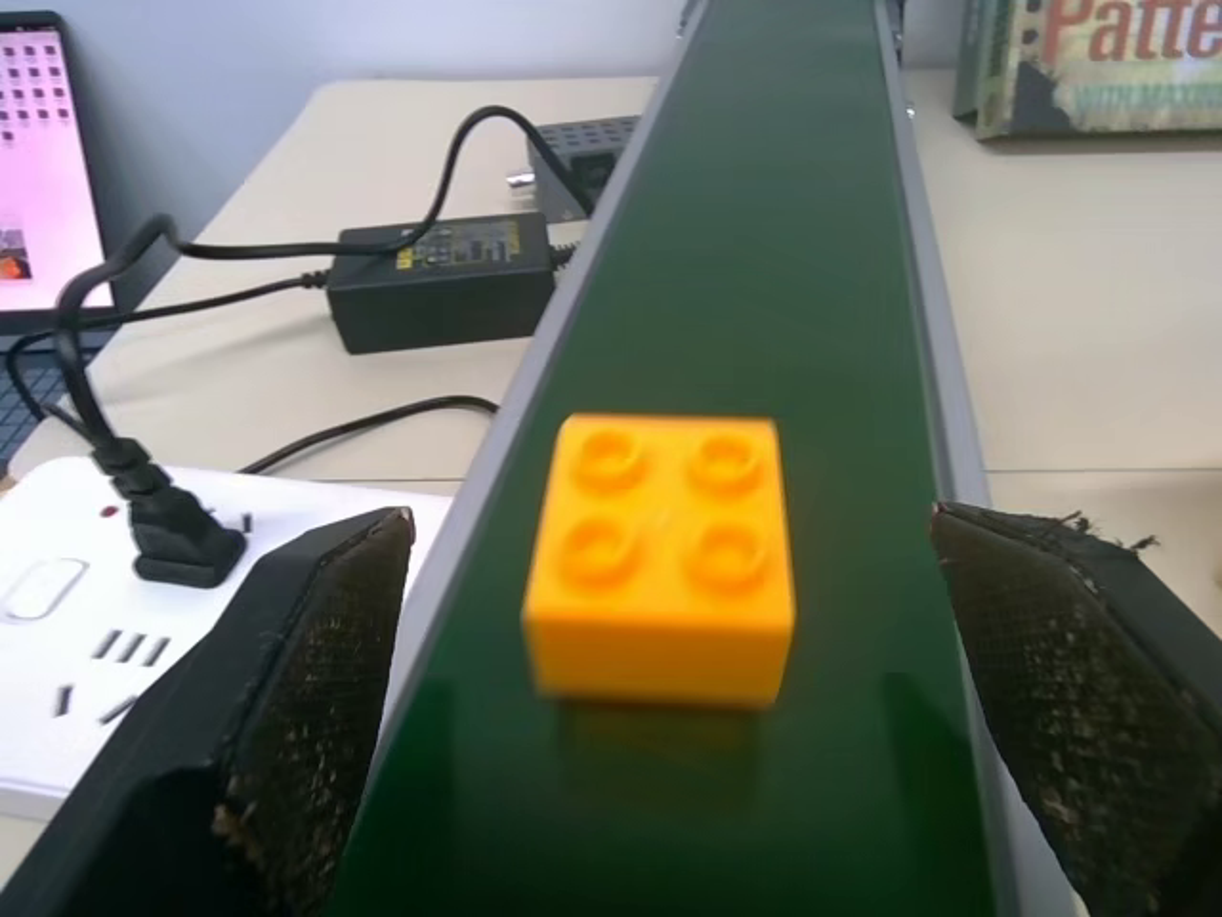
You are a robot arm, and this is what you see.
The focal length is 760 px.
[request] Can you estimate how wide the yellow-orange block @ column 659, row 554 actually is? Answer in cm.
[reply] roughly 3 cm
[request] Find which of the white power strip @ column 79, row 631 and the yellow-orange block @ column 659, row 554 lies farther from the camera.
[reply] Looks like the white power strip.
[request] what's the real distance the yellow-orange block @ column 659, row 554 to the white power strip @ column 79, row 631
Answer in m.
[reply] About 0.17 m, straight-line.
